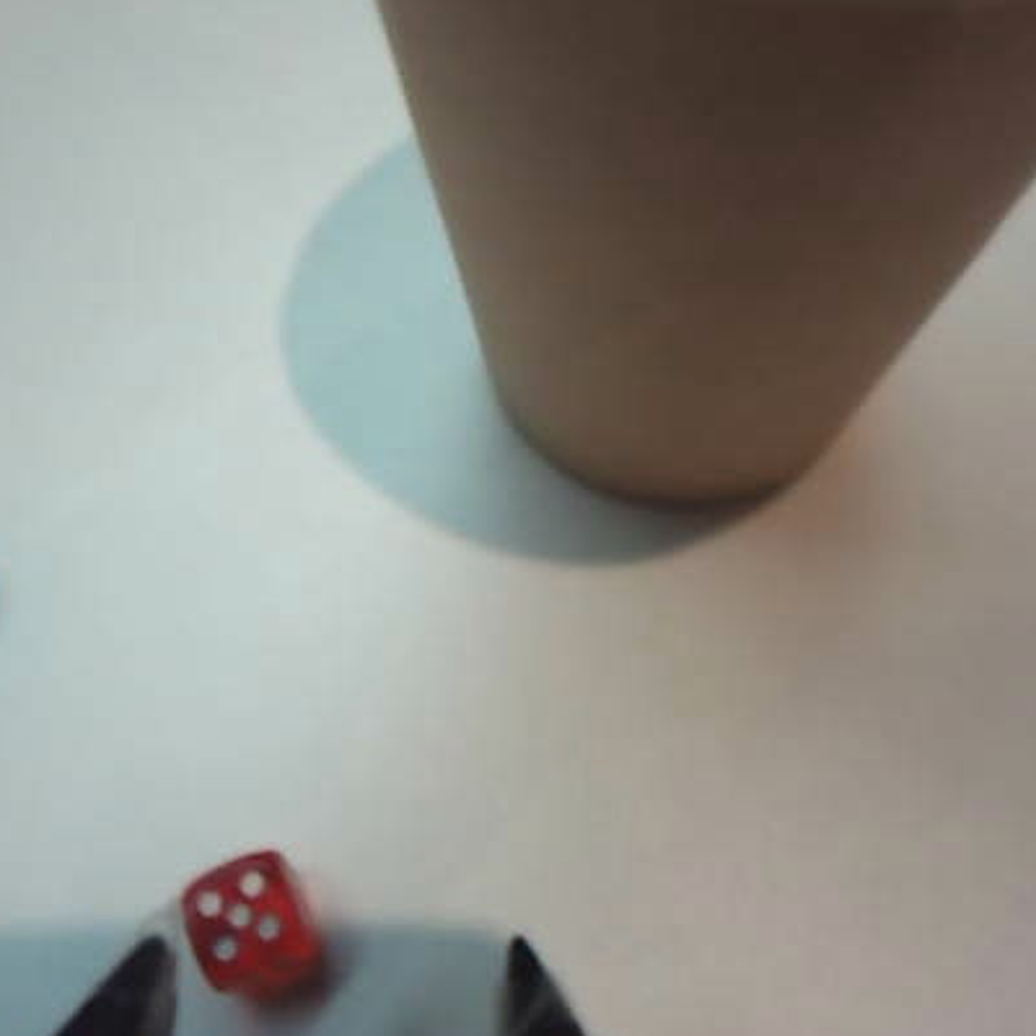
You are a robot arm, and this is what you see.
Question: A crop window starts centred on the image; to bring it closer to the red die at [249, 923], should it slide left or right?
Answer: left

Question: To centre the red die at [249, 923] in the shot, which way should the camera pan, right or left?
Answer: left

